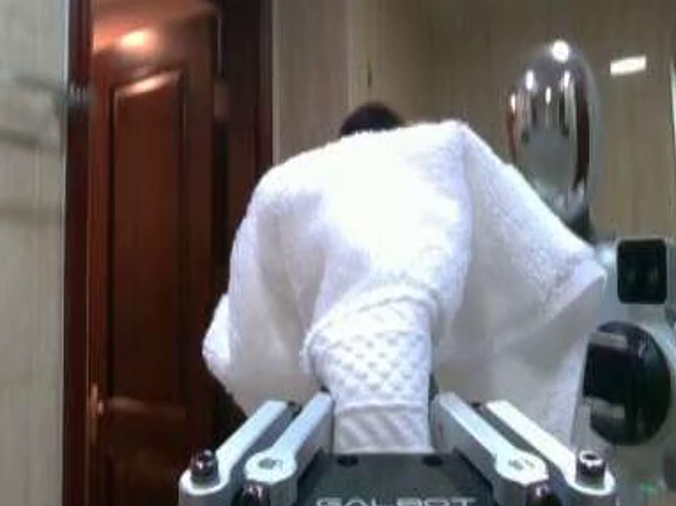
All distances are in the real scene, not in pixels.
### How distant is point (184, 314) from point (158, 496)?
0.48 m.

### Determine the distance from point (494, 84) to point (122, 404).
1.90 m.

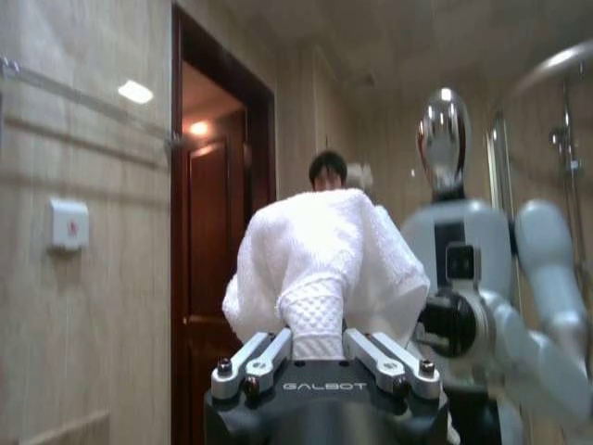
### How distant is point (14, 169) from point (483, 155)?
2.68 m.

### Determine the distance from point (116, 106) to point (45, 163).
0.28 m.

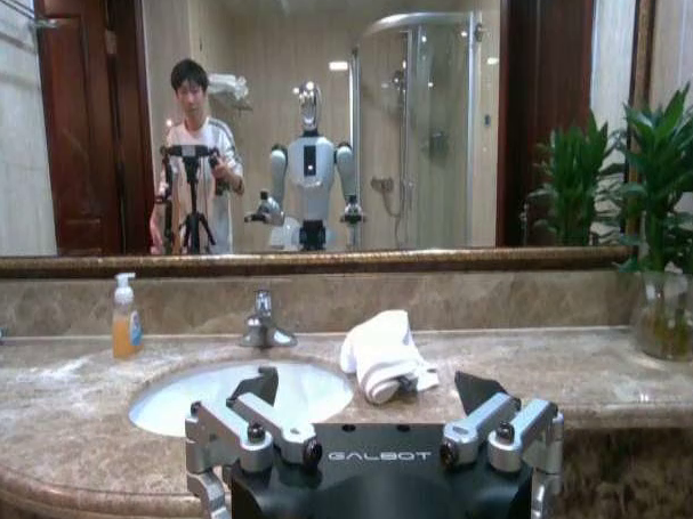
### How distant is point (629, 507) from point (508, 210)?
1.57 m.

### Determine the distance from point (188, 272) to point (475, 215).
2.08 m.

